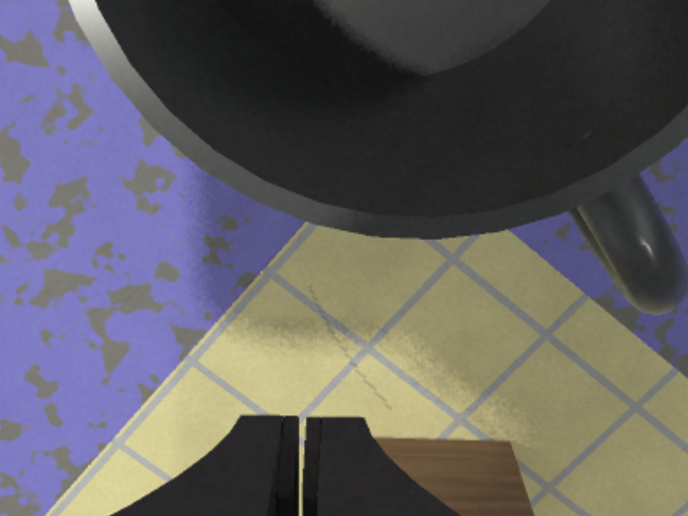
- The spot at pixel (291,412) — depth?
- 24.1 centimeters
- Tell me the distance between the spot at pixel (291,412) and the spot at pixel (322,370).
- 1.3 centimeters
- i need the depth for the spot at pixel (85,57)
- 20.9 centimeters
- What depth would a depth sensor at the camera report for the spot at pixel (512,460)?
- 23.7 centimeters
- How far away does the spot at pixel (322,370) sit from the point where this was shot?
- 23.7 centimeters
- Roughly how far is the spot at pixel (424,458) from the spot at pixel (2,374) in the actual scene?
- 10.0 centimeters
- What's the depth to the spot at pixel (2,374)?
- 23.6 centimeters
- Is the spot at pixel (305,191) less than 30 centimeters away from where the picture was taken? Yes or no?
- Yes
